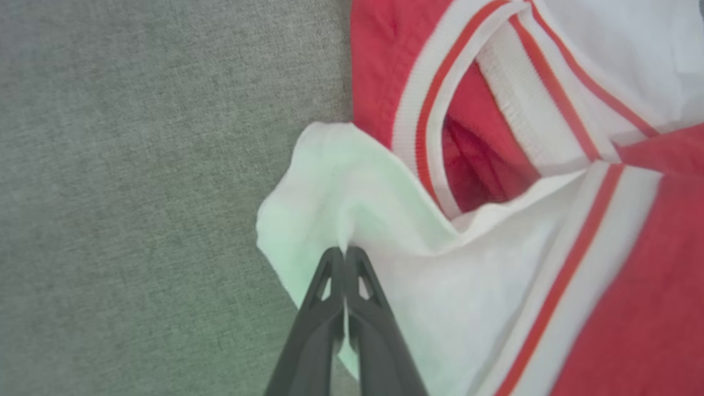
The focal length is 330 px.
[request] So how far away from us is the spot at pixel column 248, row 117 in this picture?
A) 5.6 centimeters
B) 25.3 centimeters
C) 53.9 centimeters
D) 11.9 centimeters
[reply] D)
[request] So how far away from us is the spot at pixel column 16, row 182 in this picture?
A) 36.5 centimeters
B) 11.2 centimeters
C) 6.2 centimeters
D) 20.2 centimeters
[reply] B)
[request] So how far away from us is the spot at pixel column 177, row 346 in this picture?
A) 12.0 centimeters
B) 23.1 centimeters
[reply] A)
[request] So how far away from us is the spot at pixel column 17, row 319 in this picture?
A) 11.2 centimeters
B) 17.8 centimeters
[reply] A)
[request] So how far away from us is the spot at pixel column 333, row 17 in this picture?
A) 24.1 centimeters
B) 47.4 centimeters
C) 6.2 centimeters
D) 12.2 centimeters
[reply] D)
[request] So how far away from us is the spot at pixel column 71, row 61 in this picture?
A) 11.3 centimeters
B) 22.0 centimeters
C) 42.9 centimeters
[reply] A)
